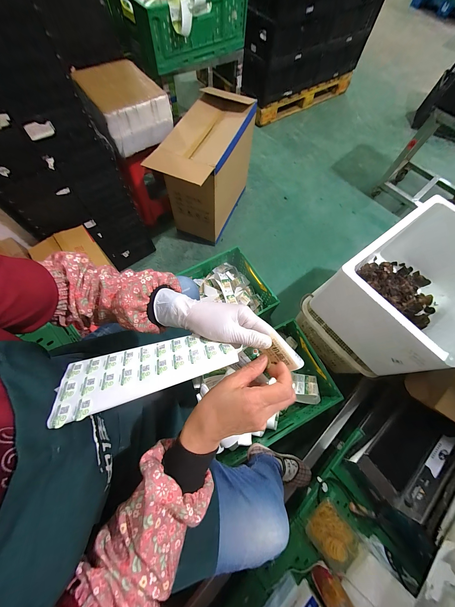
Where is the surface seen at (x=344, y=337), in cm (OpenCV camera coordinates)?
(47.8, 13.8, 87.1)

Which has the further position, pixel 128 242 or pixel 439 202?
pixel 128 242

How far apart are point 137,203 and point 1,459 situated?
1.466m

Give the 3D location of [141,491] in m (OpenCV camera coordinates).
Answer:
(-0.105, 0.227, 0.259)

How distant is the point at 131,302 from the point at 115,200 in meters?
0.897

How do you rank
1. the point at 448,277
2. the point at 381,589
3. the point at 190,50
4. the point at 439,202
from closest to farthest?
the point at 381,589 < the point at 439,202 < the point at 448,277 < the point at 190,50

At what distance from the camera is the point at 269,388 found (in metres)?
0.236

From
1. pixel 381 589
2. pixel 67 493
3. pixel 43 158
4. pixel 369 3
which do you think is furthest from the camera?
pixel 369 3

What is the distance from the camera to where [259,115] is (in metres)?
1.767

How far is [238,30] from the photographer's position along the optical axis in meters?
1.129

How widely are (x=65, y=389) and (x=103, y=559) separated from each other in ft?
0.606

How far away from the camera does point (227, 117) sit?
1.070 metres

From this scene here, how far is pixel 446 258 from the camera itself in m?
0.886

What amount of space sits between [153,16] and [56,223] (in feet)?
3.653

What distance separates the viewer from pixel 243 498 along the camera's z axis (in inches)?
15.86

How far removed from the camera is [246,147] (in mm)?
1189

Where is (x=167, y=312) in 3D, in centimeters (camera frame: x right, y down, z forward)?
(-8.1, 1.2, 28.9)

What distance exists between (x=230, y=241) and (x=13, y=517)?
1368 mm

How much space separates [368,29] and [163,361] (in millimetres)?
2715

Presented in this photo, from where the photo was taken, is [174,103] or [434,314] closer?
[434,314]

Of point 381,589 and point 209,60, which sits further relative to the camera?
point 209,60

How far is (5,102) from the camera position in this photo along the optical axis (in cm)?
58.6

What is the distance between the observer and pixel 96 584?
0.210 meters
